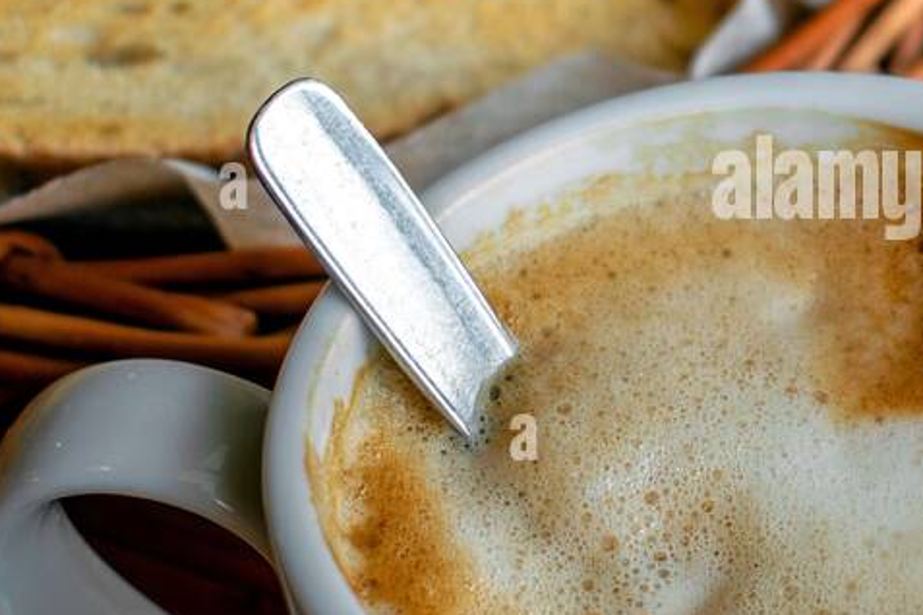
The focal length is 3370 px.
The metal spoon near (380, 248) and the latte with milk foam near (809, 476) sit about 4.5 cm from each other.
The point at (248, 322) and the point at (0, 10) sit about 6.6 cm from each other.
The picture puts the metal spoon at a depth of 31.4 cm.
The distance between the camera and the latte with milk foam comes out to 31.3 cm.
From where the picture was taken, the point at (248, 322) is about 38.1 cm away.
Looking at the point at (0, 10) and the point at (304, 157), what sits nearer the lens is the point at (304, 157).
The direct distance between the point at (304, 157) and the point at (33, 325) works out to 9.0 cm.
